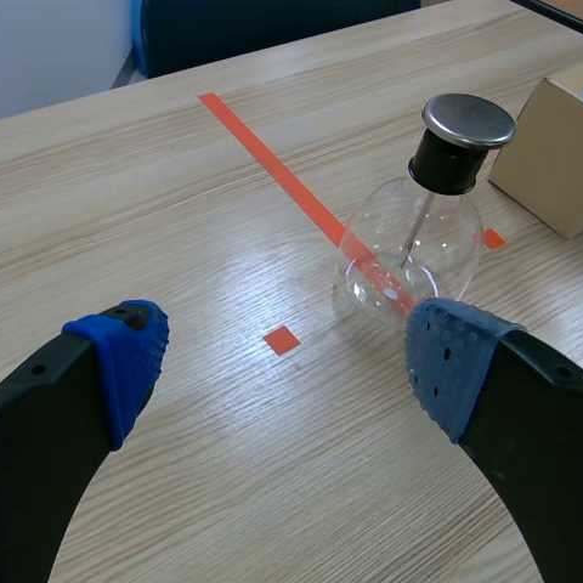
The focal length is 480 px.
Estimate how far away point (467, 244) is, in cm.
30.6
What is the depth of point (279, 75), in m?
0.571
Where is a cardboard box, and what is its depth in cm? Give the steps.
Location: (565, 167)
Opposite edges: (561, 72), (561, 233)
Size in pixels = 233 - 72 = 161 px
True size ≈ 13.2 cm
Depth = focal length · true size / size in pixels = 480 · 13.2 / 161 = 39.4 cm
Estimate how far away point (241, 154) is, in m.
0.478
